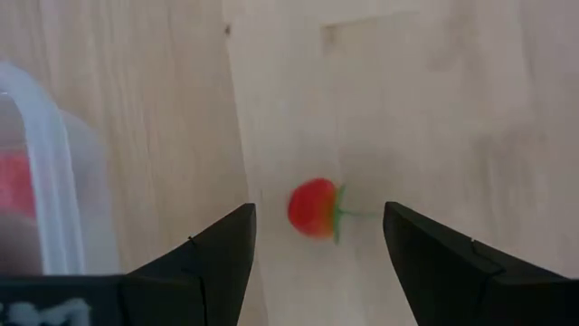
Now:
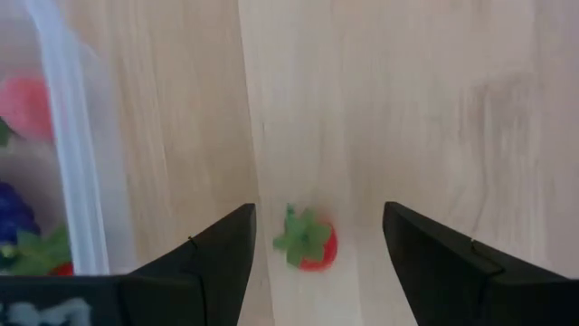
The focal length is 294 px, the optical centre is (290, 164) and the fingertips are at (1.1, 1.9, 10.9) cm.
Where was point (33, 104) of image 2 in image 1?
[18, 185]
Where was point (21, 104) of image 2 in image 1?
[4, 186]
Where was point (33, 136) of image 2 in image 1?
[17, 214]
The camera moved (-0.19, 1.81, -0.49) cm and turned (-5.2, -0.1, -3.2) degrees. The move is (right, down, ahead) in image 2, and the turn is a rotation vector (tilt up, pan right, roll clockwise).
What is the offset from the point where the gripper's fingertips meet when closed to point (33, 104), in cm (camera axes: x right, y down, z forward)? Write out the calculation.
Match in image 1: (18, 185)
Lens distortion: small
With the camera's turn undone = (18, 185) rotated by (5.2, 0.1, 3.2) degrees = (19, 143)
Parallax in y = 143 − 104 = 39 px
Pixels from centre = 143 − 164 = -21 px
Depth = (focal length × move down − pixels from centre × move ahead) ÷ parallax = (294 × 1.81 − (-21) × (-0.49)) ÷ 39 = (532.14 − 10.29) ÷ 39 = 521.85 ÷ 39 = 13.4 cm
Right of the camera ≈ -11.9 cm
Down from the camera ≈ -2.8 cm
From the fingertips = (right, down, depth) − fingertips = (-11.9, -2.8, 13.4) − (1.1, 1.9, 10.9) = (-13.0, -4.7, 2.5) cm
If I closed now, would that point be between the fingertips? no
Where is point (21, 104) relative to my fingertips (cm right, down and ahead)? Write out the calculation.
Match in image 1: (4, 186)
Lens distortion: small
With the camera's turn undone = (4, 186) rotated by (5.2, 0.1, 3.2) degrees = (5, 143)
Parallax in y = 143 − 104 = 39 px
Pixels from centre = 143 − 164 = -21 px
Depth = (focal length × move down − pixels from centre × move ahead) ÷ parallax = (294 × 1.81 − (-21) × (-0.49)) ÷ 39 = (532.14 − 10.29) ÷ 39 = 521.85 ÷ 39 = 13.4 cm
Right of the camera ≈ -12.5 cm
Down from the camera ≈ -2.7 cm
From the fingertips = (right, down, depth) − fingertips = (-12.5, -2.7, 13.4) − (1.1, 1.9, 10.9) = (-13.6, -4.6, 2.5) cm
If I closed now, would that point be between the fingertips? no
